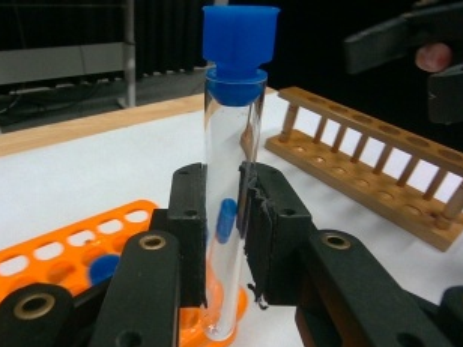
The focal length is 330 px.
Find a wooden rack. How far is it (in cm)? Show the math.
Position in the image: (436, 220)
Opposite edges: (365, 204), (396, 127)
Apparent size = sqrt((396 - 365)^2 + (204 - 127)^2) = 83 px
Actual size: about 8.9 cm
Depth = focal length * actual size / apparent size = 330 * 8.9 / 83 = 35.4 cm
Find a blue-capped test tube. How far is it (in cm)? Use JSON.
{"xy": [239, 27], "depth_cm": 5.9}
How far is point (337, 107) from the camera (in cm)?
38.8
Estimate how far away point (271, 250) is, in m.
0.074
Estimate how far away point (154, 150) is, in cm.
43.0
